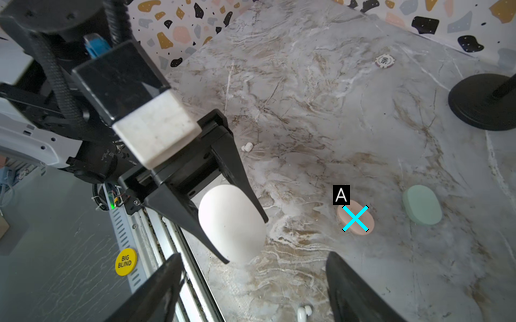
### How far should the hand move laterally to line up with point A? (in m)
right 0.171

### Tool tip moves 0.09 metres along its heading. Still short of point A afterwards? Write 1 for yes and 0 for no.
1

